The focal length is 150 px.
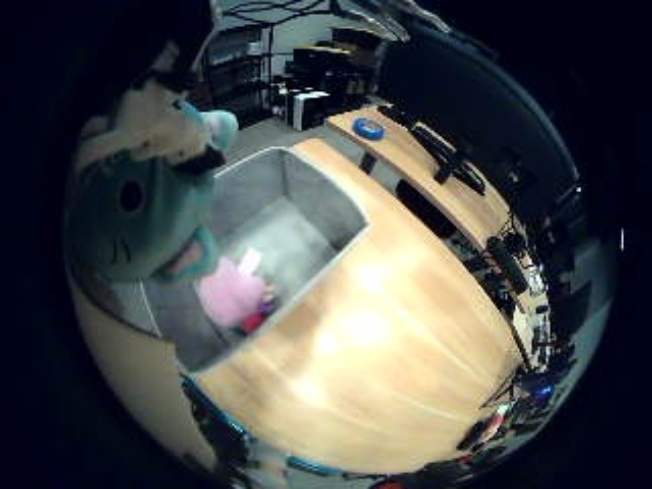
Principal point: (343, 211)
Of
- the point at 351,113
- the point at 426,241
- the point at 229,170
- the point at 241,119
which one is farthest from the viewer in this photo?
the point at 241,119

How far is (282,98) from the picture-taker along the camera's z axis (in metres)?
1.72

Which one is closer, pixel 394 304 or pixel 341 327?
pixel 341 327

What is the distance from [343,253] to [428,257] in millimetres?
338

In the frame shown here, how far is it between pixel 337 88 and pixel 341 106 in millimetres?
379

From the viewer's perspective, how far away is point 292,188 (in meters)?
0.33

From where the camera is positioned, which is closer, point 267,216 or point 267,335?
point 267,335

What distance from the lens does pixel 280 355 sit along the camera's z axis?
231 mm

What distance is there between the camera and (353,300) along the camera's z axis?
315mm

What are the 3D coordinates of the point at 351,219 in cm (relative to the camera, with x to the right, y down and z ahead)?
(1.7, -1.1, 24.9)

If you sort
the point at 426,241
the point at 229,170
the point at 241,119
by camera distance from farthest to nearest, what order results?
the point at 241,119 > the point at 426,241 > the point at 229,170

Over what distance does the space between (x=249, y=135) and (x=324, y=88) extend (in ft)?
3.93

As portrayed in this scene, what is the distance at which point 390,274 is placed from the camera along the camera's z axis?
1.183 ft

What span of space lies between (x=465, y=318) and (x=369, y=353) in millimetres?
329

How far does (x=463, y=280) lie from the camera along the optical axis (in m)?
0.40

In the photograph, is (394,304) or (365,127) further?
(365,127)

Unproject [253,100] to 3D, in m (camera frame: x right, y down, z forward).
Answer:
(-1.334, -1.914, 1.710)

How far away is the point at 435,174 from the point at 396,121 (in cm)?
36.4

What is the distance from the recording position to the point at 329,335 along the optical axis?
10.69 inches

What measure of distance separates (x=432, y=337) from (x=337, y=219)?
0.39 metres

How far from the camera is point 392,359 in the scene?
0.26 metres

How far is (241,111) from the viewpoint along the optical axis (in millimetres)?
1686

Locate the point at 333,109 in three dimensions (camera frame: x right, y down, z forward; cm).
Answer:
(-12.3, -187.3, 207.9)
